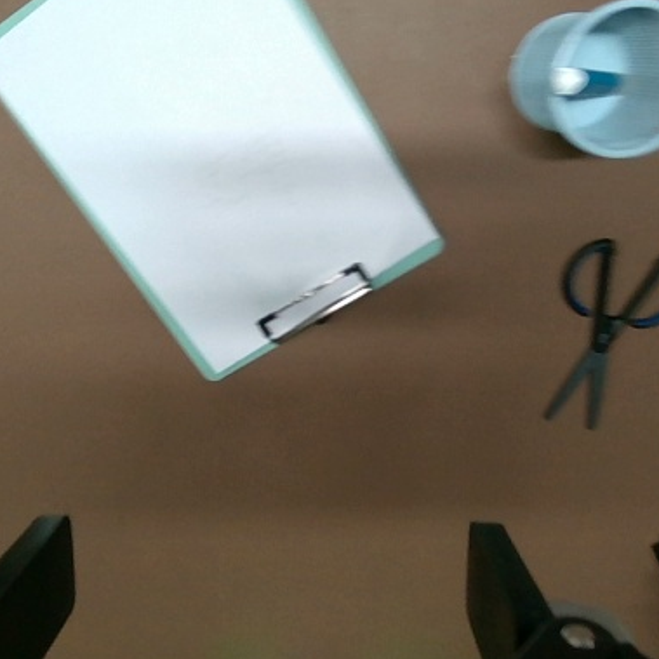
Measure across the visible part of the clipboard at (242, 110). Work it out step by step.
Real span ≈ 22.4 cm
Edges: (80, 208), (335, 55)
Span in pixels = √((335 − 80)² + (208 − 55)²) = 297 px
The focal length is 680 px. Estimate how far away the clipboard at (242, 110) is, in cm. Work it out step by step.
Distance from the camera = focal length × real span ÷ span in pixels = 680 × 22.4 ÷ 297 = 51.3 cm
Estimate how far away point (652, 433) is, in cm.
57.1
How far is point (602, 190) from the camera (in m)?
0.51
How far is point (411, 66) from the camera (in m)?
0.48
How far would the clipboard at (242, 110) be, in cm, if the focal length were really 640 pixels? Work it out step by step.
Distance from the camera = focal length × real span ÷ span in pixels = 640 × 22.4 ÷ 297 = 48.3 cm
